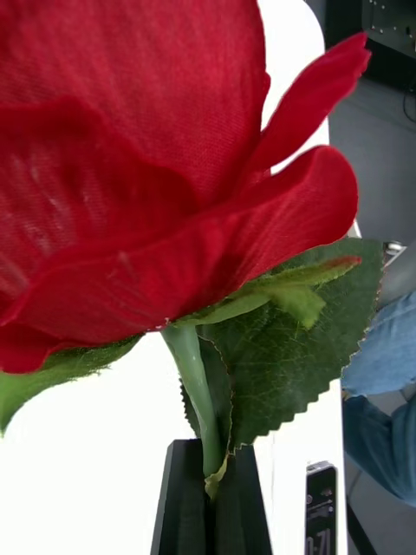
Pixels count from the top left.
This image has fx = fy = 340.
Q1. Estimate how far pixel column 139, row 475 lies from pixel column 269, row 54 in the physical scene.
A1. 43.0 cm

Q2. If you measured straight from pixel column 112, row 534 to pixel column 296, row 502 with a ruler, what would you get?
A2. 16.9 cm

Q3. How far from the camera would you say pixel column 296, row 502 is?
A3. 26.6 cm

Q4. Where along the depth axis is pixel column 72, row 534, counting from the camera?
A4. 28.8 cm

Q5. What depth does the camera see pixel column 112, row 534 at?
A5. 30.3 cm

Q6. Depth reading at pixel column 117, row 532?
A6. 30.5 cm

